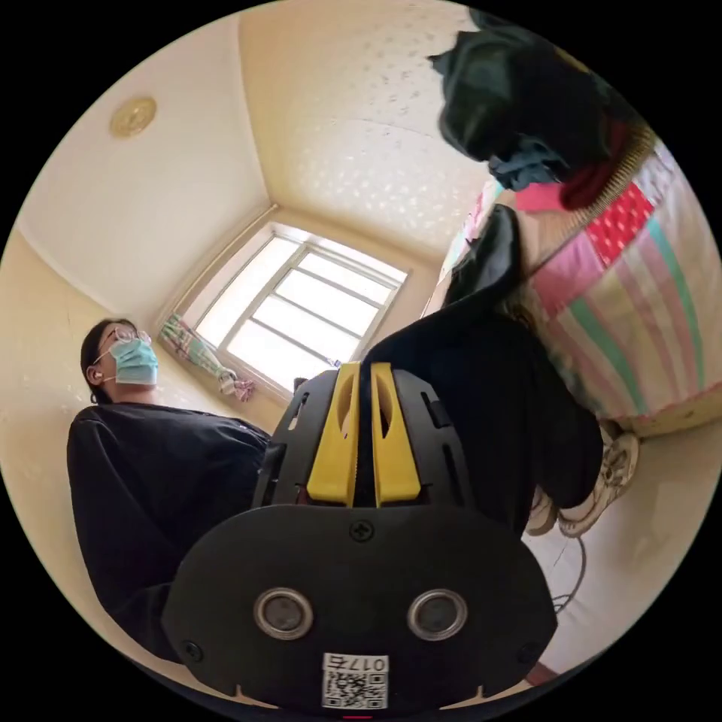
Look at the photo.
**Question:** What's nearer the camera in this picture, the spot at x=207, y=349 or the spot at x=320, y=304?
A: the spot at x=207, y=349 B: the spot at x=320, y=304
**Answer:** A

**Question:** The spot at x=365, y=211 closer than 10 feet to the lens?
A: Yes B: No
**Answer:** A

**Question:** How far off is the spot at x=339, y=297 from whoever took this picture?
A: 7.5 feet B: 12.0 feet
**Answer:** A

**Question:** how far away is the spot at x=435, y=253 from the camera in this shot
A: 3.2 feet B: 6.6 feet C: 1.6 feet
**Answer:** B

